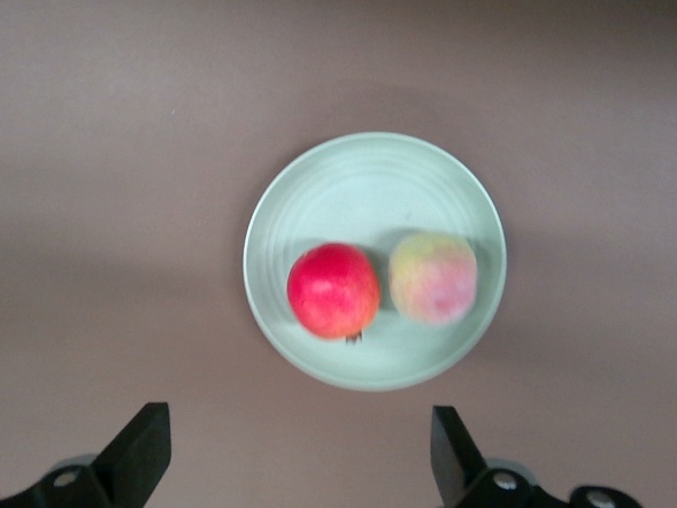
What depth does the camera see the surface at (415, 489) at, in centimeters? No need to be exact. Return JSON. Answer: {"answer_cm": 45}
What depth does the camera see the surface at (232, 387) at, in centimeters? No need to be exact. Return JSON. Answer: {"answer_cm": 43}
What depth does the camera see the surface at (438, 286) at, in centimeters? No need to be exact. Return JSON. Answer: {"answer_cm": 34}
